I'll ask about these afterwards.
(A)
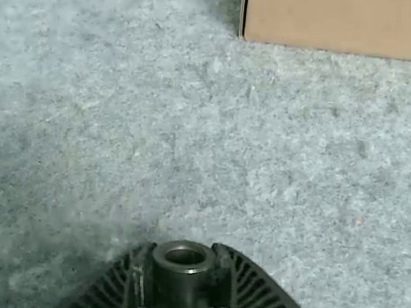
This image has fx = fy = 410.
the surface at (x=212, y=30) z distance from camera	24.5 cm
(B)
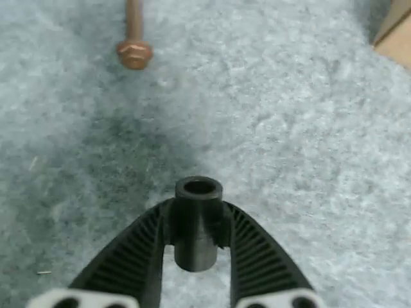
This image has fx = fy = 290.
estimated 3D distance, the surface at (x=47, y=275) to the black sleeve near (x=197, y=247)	8.9 cm
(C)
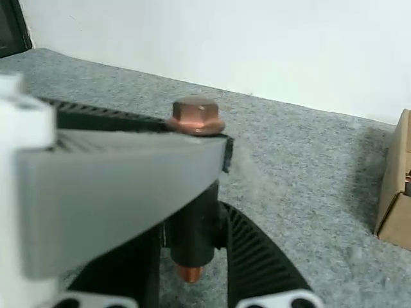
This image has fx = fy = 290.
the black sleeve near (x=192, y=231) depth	11.2 cm
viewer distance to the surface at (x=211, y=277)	20.2 cm
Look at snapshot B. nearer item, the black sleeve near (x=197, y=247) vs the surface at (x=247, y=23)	The black sleeve near (x=197, y=247)
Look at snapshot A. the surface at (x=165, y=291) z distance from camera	10.7 cm
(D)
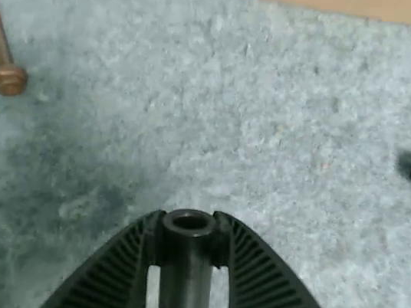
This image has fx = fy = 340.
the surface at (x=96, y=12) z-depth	22.5 cm
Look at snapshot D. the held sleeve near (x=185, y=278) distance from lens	11.5 cm
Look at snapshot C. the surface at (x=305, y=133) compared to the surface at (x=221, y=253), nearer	The surface at (x=221, y=253)
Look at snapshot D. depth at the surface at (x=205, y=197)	19.1 cm
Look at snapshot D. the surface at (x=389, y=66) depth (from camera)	21.7 cm
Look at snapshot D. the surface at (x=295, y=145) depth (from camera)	20.1 cm
